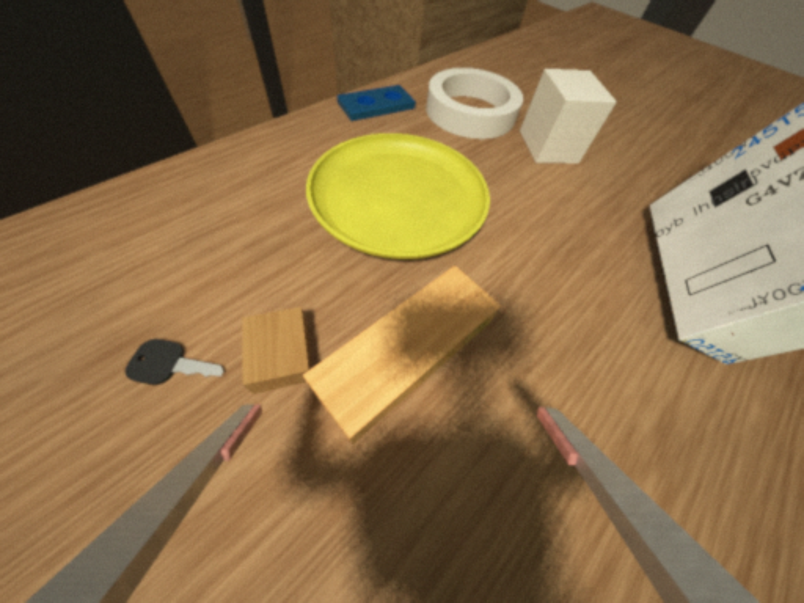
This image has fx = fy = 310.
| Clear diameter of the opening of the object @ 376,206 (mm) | 147 mm |
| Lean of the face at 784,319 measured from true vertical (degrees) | 0° |
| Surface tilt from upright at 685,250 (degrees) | 17° |
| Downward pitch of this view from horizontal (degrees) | 58° |
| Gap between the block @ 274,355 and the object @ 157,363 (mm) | 16 mm |
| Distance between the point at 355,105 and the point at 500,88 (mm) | 168 mm |
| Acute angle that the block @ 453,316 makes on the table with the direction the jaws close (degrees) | 42° |
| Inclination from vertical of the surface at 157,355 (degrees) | 90° |
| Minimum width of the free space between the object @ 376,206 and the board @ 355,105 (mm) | 53 mm |
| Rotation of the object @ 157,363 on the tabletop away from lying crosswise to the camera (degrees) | 10° |
